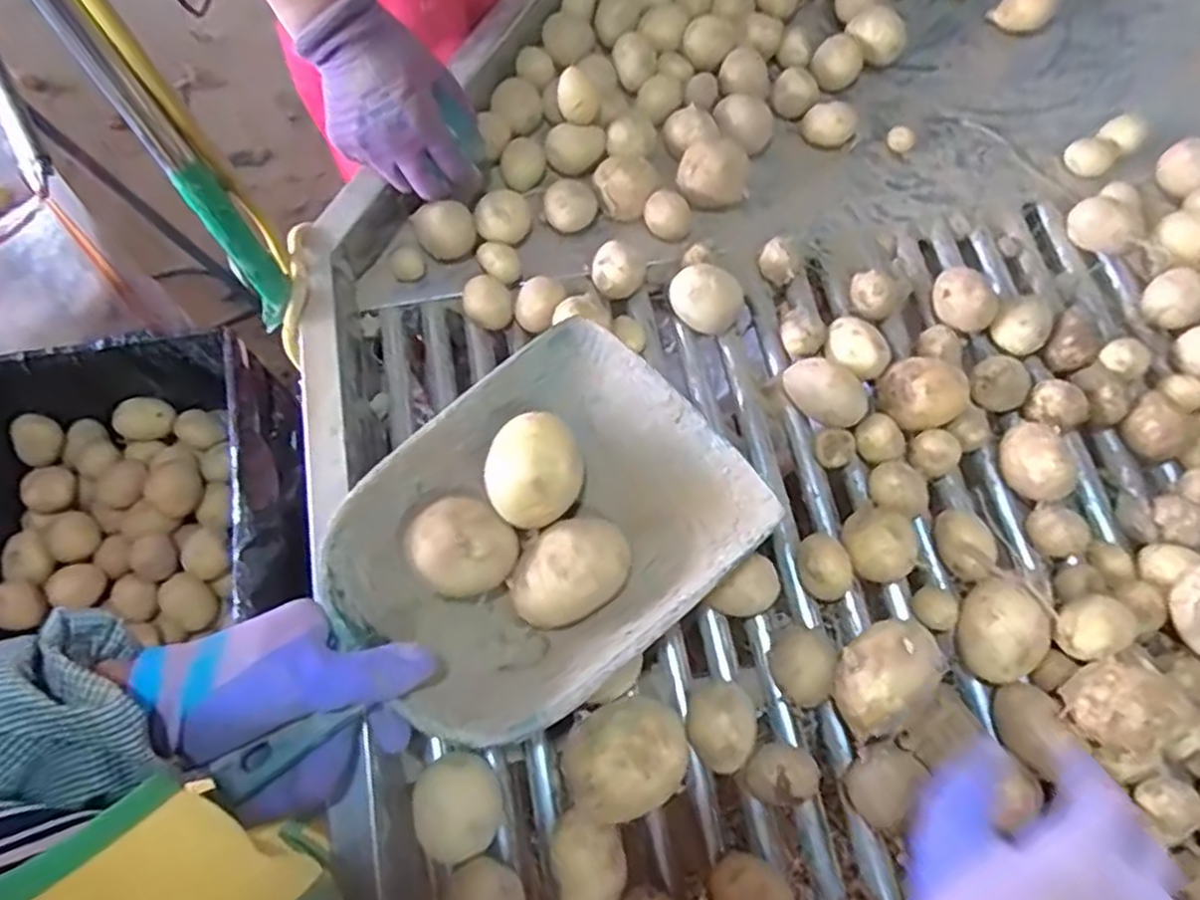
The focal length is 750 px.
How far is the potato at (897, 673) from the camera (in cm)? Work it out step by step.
Edge pixels: (843, 718), (931, 634)
Actual size ~ 7.1 cm
Apparent size = sqrt((931 - 843)**2 + (718 - 634)**2) = 122 px
Distance = focal length * actual size / apparent size = 750 * 7.1 / 122 = 43.6 cm
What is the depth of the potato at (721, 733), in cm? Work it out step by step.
Edge pixels: (721, 681), (721, 774)
Actual size ~ 5.5 cm
Apparent size = 774 - 681 = 93 px
Distance = focal length * actual size / apparent size = 750 * 5.5 / 93 = 44.4 cm
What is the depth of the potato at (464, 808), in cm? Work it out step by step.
Edge pixels: (456, 750), (456, 865)
Actual size ~ 6.6 cm
Apparent size = 865 - 750 = 115 px
Distance = focal length * actual size / apparent size = 750 * 6.6 / 115 = 43.0 cm
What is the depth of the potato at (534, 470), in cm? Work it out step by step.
Edge pixels: (533, 411), (533, 530)
Actual size ~ 6.8 cm
Apparent size = 530 - 411 = 119 px
Distance = focal length * actual size / apparent size = 750 * 6.8 / 119 = 42.9 cm
